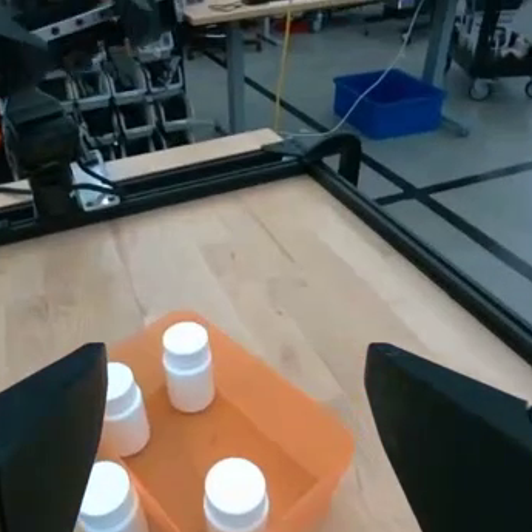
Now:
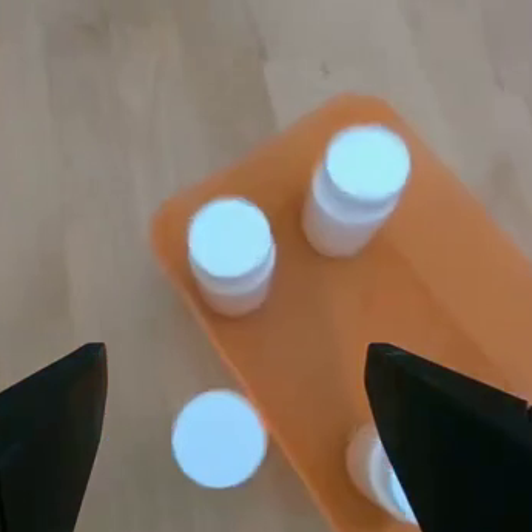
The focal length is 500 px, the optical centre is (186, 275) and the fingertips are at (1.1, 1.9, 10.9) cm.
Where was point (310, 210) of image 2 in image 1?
[168, 381]
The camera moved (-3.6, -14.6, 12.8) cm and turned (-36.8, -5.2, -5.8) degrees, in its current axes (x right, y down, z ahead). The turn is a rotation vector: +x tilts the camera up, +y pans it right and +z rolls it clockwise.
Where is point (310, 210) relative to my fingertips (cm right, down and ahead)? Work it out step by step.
In image 1: (168, 381)
Lens distortion: small
With the camera's turn undone = (168, 381) rotated by (36.8, 5.2, 5.8) degrees = (222, 44)
Parallax in y = 44 - 210 = -166 px
Pixels from centre = 44 - 275 = -231 px
Depth = (focal length · move down - pixels from centre · move ahead) / parallax = (500 · (-14.6) - (-231) · 12.8) / (-166) = (-7300 - (-2956.8)) / (-166) = -4343.2 / (-166) = 26.2 cm
Right of the camera = (x - centre x) · depth / focal length = (310 - 186) · 26.2 / 500 = 6.5 cm
Down from the camera = (y - centre y) · depth / focal length = (210 - 275) · 26.2 / 500 = -3.4 cm
Offset = (right, down, depth) - fingertips = (6.5, -3.4, 26.2) - (1.1, 1.9, 10.9) = (5.4, -5.3, 15.3) cm
Is that point where the fingertips would close? no
